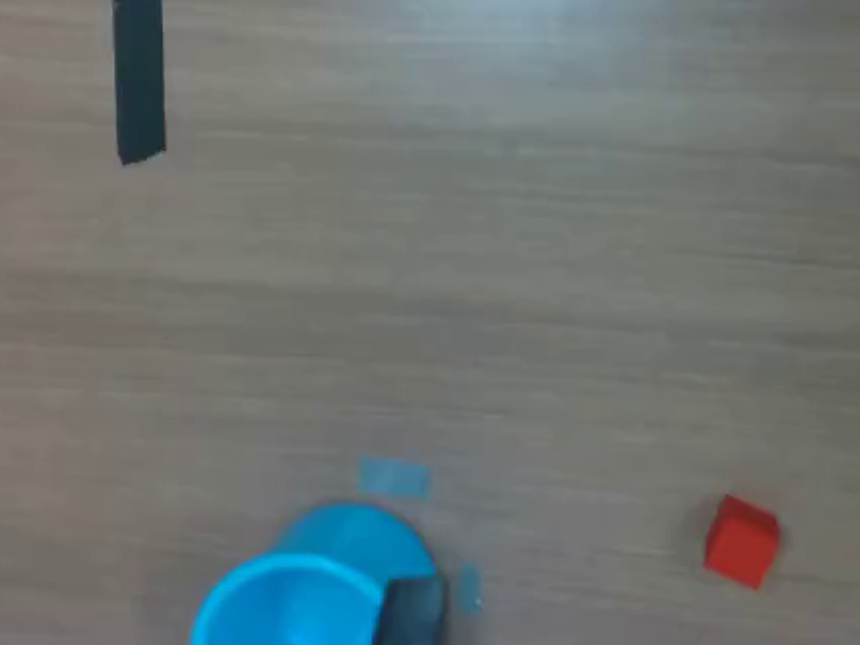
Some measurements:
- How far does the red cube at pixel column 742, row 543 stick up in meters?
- 0.030 m
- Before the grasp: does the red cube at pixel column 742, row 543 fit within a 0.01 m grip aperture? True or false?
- false
